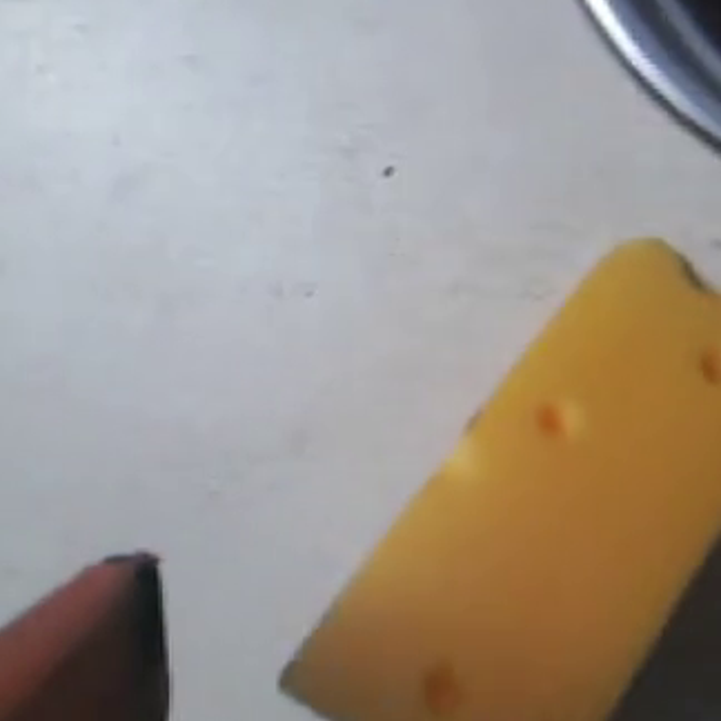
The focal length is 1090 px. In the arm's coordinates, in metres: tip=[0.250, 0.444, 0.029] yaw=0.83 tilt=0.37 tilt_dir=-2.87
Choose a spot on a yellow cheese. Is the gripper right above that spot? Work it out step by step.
Yellow cheese: pixel (484, 644)
Going straight down, the gripper lands at: (516, 634)
Offset right in the image ≈ -0.003 m
Offset up in the image ≈ 0.000 m
Image right, in the arm's axes = (cos(yaw), sin(yaw)) = (cos(0.83), sin(0.83)) = (0.675, 0.738)
Image up, in the arm's axes = (-sin(yaw), cos(yaw)) = (-0.738, 0.675)
Move = offset right · image right + offset up · image up = -0.003 · (0.675, 0.738) + 0.000 · (-0.738, 0.675) = (-0.002, -0.002) m
Goal = tip + move = (0.250, 0.444) + (-0.002, -0.002) = (0.248, 0.442) m
Length of the move = √((-0.002)² + (-0.002)²) = 0.003 m
Lined up (within 0.02 m)? 0.003 < 0.02, so yes
